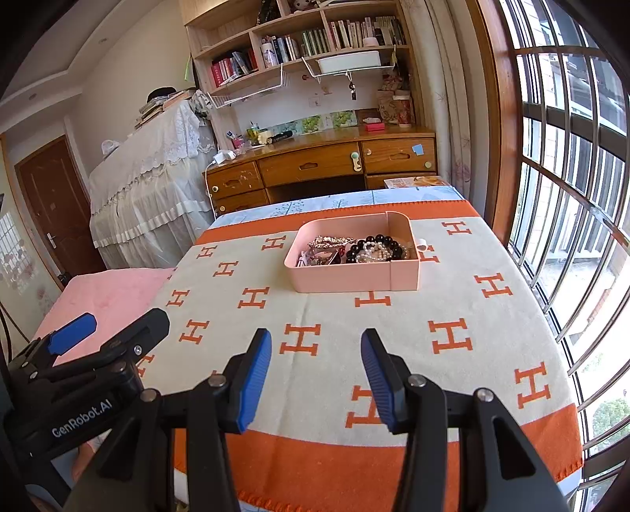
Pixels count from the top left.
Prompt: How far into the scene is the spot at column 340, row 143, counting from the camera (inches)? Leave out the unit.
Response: 37.2

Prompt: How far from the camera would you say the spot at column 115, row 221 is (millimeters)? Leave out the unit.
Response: 1352

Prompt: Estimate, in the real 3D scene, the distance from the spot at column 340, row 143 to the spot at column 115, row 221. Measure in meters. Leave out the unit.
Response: 1.718

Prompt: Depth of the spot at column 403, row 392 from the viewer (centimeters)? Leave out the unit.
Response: 7.0

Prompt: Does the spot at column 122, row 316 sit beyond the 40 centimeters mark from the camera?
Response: Yep.

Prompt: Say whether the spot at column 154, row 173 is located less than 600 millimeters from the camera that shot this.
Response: Nope.

